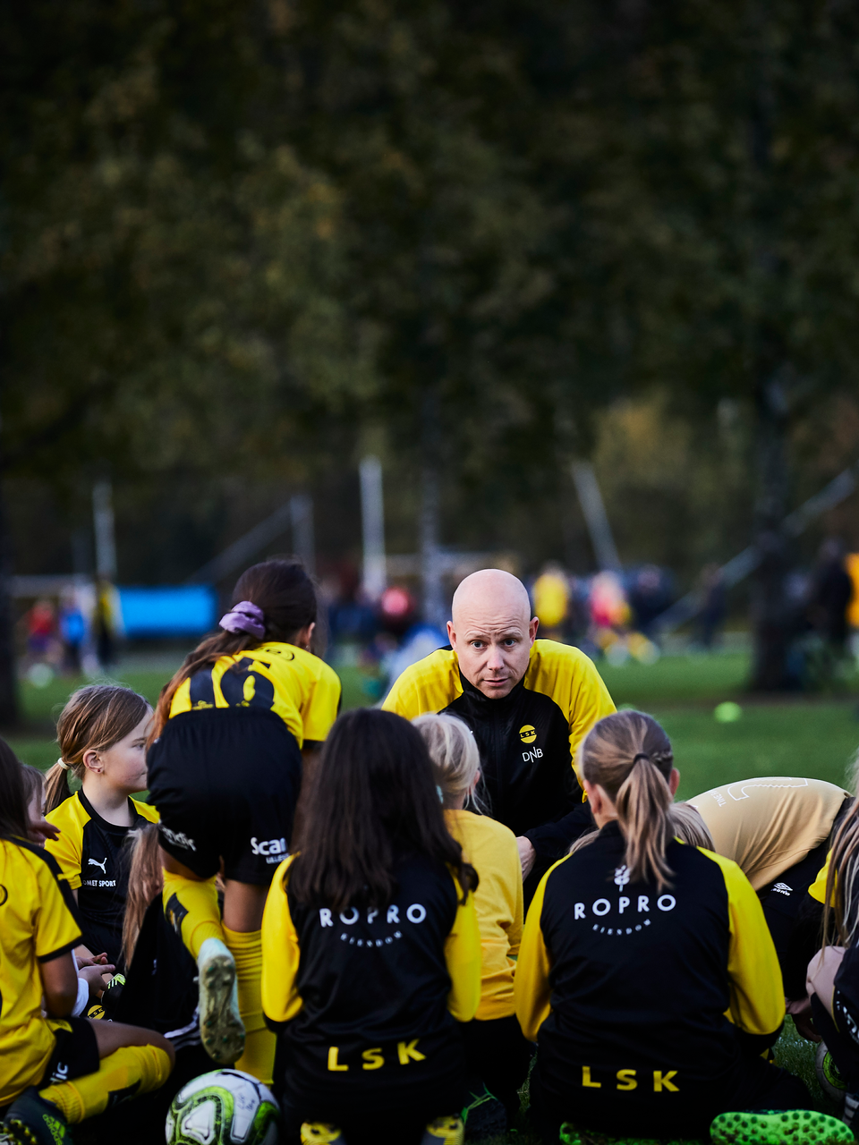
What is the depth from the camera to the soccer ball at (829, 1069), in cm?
935.2
